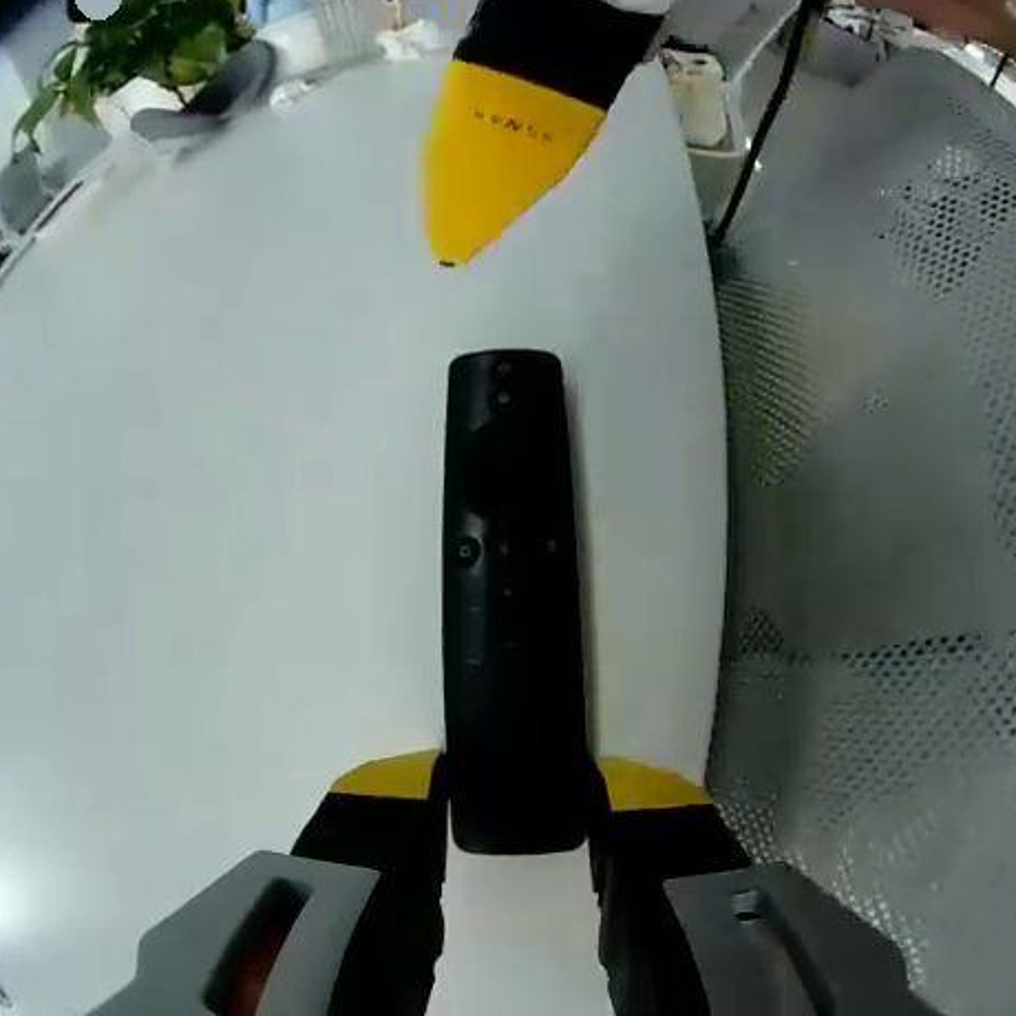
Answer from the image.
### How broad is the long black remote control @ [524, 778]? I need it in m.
Roughly 0.035 m

